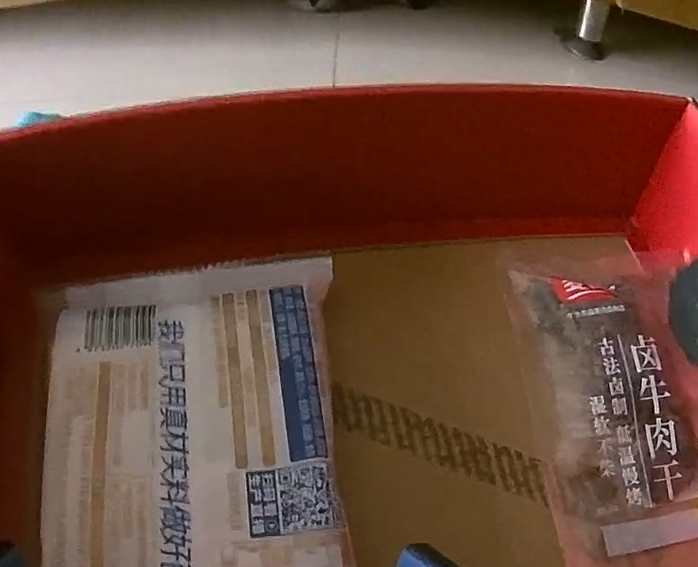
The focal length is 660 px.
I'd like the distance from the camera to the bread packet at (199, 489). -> 16.7cm.
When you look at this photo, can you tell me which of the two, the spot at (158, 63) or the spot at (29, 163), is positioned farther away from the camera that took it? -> The spot at (158, 63).
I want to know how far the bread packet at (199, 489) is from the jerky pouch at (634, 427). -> 14.2cm.
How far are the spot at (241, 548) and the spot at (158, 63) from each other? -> 78.1cm.
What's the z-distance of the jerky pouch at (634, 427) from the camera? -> 20.4cm.
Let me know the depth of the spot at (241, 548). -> 15.7cm.
